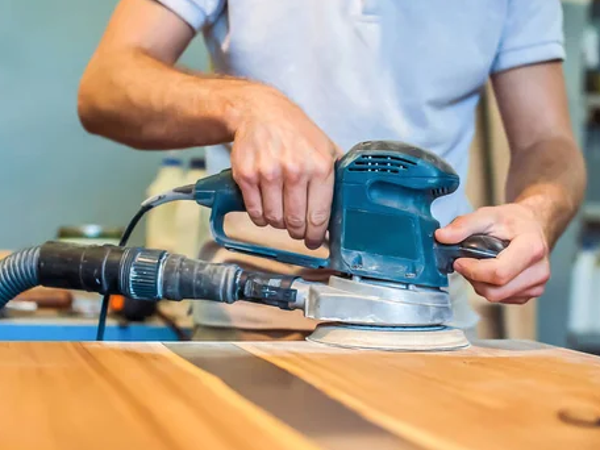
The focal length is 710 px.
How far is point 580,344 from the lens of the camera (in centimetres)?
219

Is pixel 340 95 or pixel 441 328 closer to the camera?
pixel 441 328

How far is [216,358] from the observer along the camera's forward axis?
1.94 feet

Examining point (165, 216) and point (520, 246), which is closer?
point (520, 246)

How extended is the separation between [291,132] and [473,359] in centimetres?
27

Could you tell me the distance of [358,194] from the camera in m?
0.67

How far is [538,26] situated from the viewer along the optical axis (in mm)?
1085

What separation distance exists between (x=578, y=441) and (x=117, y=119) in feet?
2.16

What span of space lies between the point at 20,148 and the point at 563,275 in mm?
1521

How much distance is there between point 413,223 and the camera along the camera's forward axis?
26.6 inches

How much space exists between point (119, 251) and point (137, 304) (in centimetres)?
57

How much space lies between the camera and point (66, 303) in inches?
52.3

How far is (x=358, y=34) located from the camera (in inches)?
36.9

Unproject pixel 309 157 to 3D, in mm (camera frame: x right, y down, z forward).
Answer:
(9, -63, 662)

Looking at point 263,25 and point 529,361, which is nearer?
point 529,361

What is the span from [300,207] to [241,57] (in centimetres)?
34

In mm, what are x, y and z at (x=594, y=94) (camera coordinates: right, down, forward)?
(923, -411, 2219)

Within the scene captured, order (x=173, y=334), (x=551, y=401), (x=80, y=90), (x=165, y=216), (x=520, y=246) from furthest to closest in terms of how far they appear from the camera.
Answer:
(x=165, y=216), (x=173, y=334), (x=80, y=90), (x=520, y=246), (x=551, y=401)

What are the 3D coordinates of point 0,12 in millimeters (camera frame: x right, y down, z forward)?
(-817, -580, 1968)

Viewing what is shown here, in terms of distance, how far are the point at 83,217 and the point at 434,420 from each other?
174cm

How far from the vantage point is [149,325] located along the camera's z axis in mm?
1197

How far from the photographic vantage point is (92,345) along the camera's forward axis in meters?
0.64

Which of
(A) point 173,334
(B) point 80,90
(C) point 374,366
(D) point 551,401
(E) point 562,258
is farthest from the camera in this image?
(E) point 562,258
